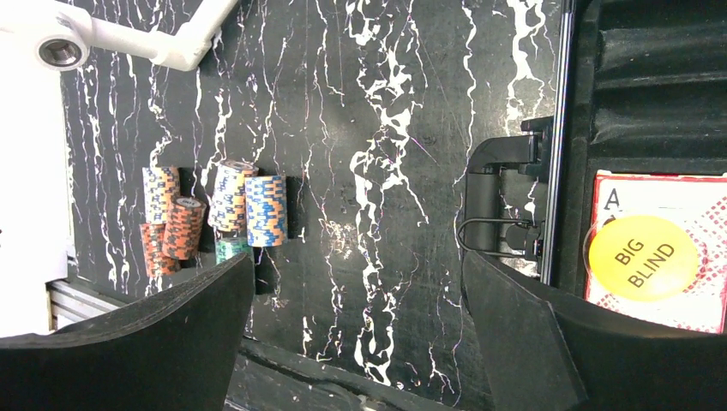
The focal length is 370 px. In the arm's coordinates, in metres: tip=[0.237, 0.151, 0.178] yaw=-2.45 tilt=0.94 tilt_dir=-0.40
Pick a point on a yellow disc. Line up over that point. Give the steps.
Yellow disc: at (642, 256)
Where the gripper would land: (460, 223)
Error right in the image ≈ 0.106 m
Error up in the image ≈ -0.011 m
Image right, in the arm's axes = (cos(yaw), sin(yaw)) = (cos(-2.45), sin(-2.45)) = (-0.770, -0.638)
Image up, in the arm's axes = (-sin(yaw), cos(yaw)) = (0.638, -0.770)
Move = error right × image right + error up × image up = 0.106 × (-0.770, -0.638) + (-0.011) × (0.638, -0.770) = (-0.089, -0.059) m
Goal = tip + move = (0.237, 0.151) + (-0.089, -0.059) = (0.148, 0.092) m
Length of the move = √((-0.089)² + (-0.059)²) = 0.107 m
Already lined up (within 0.02 m)? 0.107 ≥ 0.02, so no
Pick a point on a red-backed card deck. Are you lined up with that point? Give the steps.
Red-backed card deck: at (694, 201)
Where the gripper would land: (460, 223)
Error right in the image ≈ 0.129 m
Error up in the image ≈ 0.019 m
Image right, in the arm's axes = (cos(yaw), sin(yaw)) = (cos(-2.45), sin(-2.45)) = (-0.770, -0.638)
Image up, in the arm's axes = (-sin(yaw), cos(yaw)) = (0.638, -0.770)
Move = error right × image right + error up × image up = 0.129 × (-0.770, -0.638) + 0.019 × (0.638, -0.770) = (-0.087, -0.097) m
Goal = tip + move = (0.237, 0.151) + (-0.087, -0.097) = (0.150, 0.054) m
Length of the move = √((-0.087)² + (-0.097)²) = 0.130 m
Lined up (within 0.02 m)? 0.130 ≥ 0.02, so no
